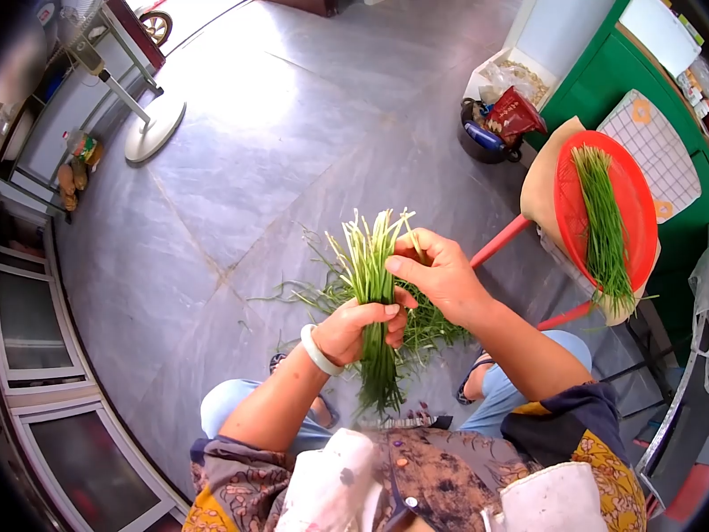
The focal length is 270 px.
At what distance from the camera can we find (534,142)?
71.7cm

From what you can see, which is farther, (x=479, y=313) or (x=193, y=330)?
(x=193, y=330)

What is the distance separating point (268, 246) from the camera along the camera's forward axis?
0.805 m

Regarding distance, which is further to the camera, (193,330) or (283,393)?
(193,330)

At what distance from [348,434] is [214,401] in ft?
0.746

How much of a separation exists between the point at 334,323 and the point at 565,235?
41.9 cm

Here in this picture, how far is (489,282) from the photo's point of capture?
78.9 cm

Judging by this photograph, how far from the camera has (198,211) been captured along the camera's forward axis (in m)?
0.859

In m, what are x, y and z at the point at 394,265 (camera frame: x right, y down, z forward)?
(0.042, -0.001, 0.288)

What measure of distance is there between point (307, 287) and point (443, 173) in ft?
1.834

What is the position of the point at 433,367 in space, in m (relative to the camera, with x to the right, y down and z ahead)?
(0.225, 0.291, 0.717)

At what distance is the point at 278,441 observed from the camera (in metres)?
0.263

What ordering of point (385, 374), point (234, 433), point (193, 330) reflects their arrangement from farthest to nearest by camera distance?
1. point (193, 330)
2. point (385, 374)
3. point (234, 433)

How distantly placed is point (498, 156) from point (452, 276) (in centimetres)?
67.9

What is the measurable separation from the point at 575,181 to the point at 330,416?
83.3 centimetres

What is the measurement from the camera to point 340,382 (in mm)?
731

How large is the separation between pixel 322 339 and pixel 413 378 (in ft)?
1.692

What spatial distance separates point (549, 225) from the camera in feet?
1.407

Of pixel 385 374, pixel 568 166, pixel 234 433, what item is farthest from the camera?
pixel 568 166

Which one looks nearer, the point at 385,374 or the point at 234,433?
the point at 234,433

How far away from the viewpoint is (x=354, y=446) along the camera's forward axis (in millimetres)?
210

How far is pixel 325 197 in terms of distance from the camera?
815mm

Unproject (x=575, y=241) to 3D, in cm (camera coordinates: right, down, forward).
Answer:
(42.5, -4.4, 39.7)
